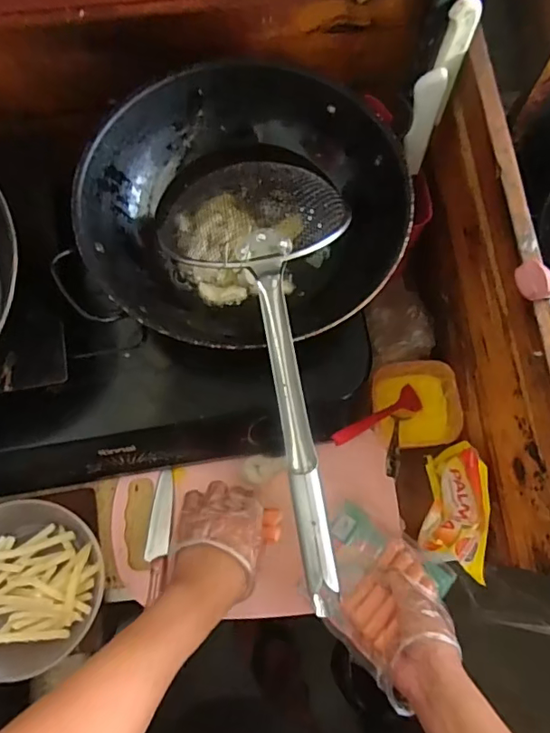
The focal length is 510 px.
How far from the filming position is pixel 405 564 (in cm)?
54.6

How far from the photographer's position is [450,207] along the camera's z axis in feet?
1.843

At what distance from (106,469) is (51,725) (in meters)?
0.276

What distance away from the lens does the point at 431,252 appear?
62.5 centimetres

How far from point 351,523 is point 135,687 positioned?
0.283 metres

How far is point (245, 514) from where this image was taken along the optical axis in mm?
529

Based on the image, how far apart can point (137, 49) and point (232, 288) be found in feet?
0.880

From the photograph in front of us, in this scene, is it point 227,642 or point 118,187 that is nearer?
point 118,187

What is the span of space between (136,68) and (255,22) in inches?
5.38

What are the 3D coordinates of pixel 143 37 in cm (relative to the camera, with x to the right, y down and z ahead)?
(-13.6, -33.9, 52.3)

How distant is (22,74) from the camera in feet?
1.730

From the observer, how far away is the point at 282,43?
1.739ft

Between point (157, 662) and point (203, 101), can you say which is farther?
point (203, 101)

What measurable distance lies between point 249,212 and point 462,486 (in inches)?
14.92

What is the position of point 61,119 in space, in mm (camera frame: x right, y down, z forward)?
(-242, -280, 576)

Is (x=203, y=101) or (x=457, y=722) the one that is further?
(x=203, y=101)

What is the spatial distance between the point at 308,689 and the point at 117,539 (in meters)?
0.772

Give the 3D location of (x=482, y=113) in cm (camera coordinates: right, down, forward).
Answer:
(19.0, -23.1, 46.4)

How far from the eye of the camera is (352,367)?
23.00 inches

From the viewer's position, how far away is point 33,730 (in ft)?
1.106

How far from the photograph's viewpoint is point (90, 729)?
1.166ft

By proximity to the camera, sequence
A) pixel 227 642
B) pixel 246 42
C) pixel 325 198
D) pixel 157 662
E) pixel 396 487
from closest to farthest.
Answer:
pixel 157 662 → pixel 325 198 → pixel 246 42 → pixel 396 487 → pixel 227 642

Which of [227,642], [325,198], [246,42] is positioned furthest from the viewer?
[227,642]
